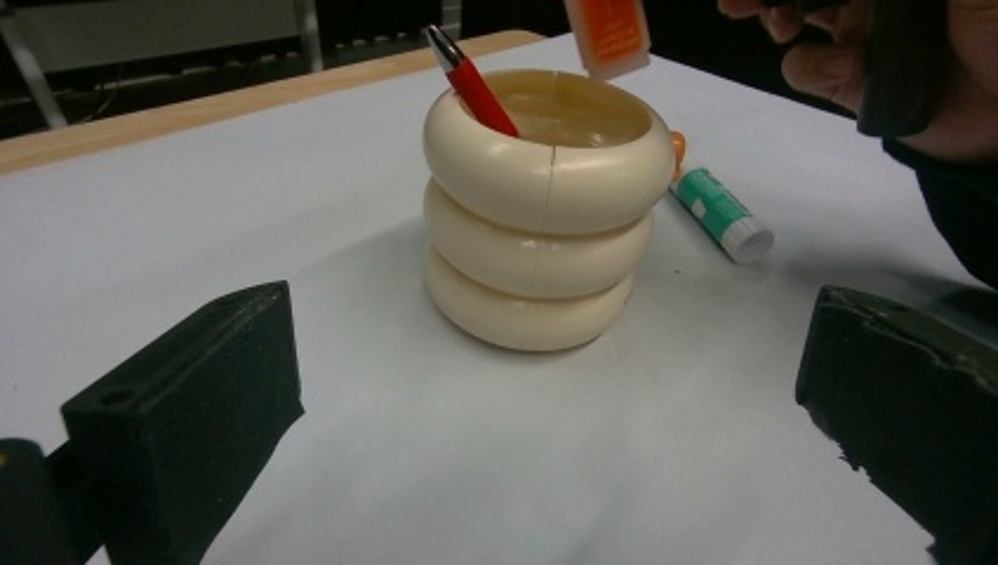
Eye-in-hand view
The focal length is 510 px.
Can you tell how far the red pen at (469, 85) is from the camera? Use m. 0.199 m
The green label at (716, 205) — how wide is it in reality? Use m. 0.023 m
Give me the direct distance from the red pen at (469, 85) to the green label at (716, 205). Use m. 0.187 m
